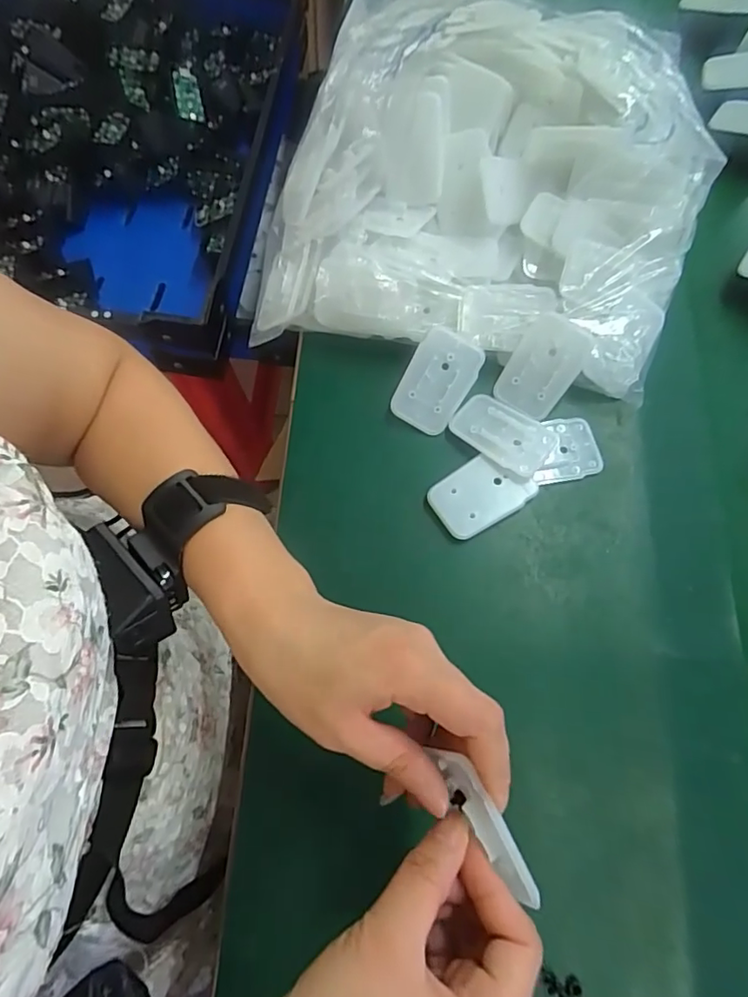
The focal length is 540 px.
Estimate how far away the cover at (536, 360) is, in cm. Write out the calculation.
Endpoints: (570, 321), (518, 411)
True span ~ 7.4 cm
Apparent span = sqrt((570 - 518)**2 + (411 - 321)**2) = 104 px
Distance = focal length * true span / apparent span = 540 * 7.4 / 104 = 38.4 cm
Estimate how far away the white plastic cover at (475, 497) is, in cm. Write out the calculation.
Endpoints: (450, 534), (532, 479)
True span ~ 6.6 cm
Apparent span = sqrt((532 - 450)**2 + (534 - 479)**2) = 99 px
Distance = focal length * true span / apparent span = 540 * 6.6 / 99 = 36.0 cm
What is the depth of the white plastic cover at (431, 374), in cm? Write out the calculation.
Endpoints: (461, 335), (412, 426)
True span ~ 7.3 cm
Apparent span = sqrt((461 - 412)**2 + (426 - 335)**2) = 103 px
Distance = focal length * true span / apparent span = 540 * 7.3 / 103 = 38.3 cm
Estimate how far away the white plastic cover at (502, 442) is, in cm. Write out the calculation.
Endpoints: (461, 407), (543, 464)
True span ~ 6.9 cm
Apparent span = sqrt((543 - 461)**2 + (464 - 407)**2) = 100 px
Distance = focal length * true span / apparent span = 540 * 6.9 / 100 = 37.3 cm
